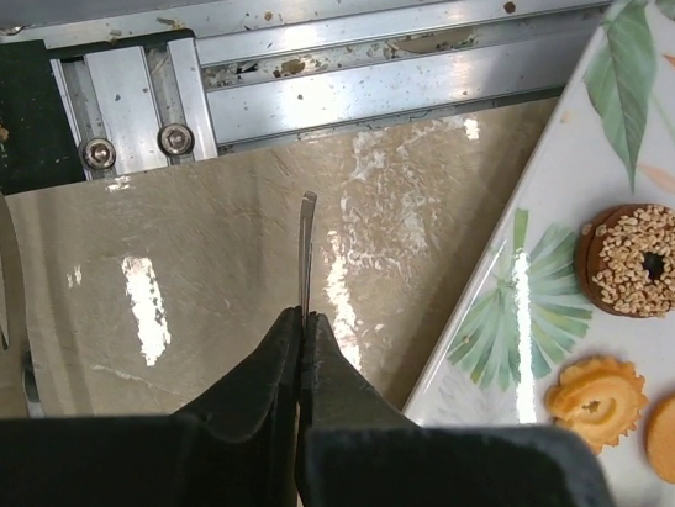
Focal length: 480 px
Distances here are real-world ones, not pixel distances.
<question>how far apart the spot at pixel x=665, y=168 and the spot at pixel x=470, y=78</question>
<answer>0.085 metres</answer>
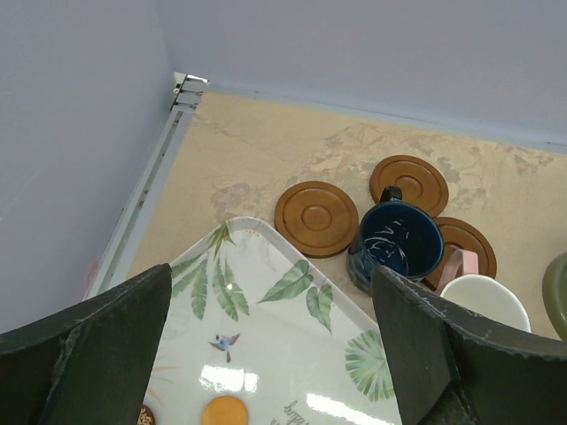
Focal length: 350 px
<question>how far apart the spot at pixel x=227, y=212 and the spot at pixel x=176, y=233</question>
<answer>0.069 metres</answer>
